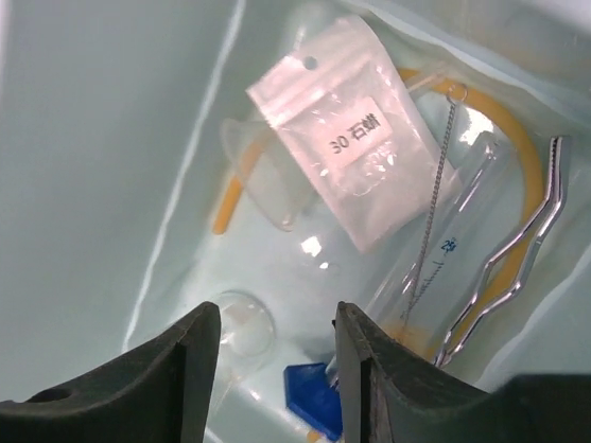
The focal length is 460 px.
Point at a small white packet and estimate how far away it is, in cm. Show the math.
Pixel: (330, 98)
Edge pixels: (299, 48), (417, 213)
Size in the image = √((417 − 299)² + (213 − 48)²) = 203 px
True size ≈ 9.3 cm
Distance from the camera = focal length × true size ÷ size in the image = 460 × 9.3 ÷ 203 = 21.1 cm
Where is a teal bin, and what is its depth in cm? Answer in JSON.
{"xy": [115, 80], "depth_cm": 17.3}
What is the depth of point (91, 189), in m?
0.196
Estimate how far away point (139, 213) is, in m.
0.234
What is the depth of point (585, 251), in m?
0.208
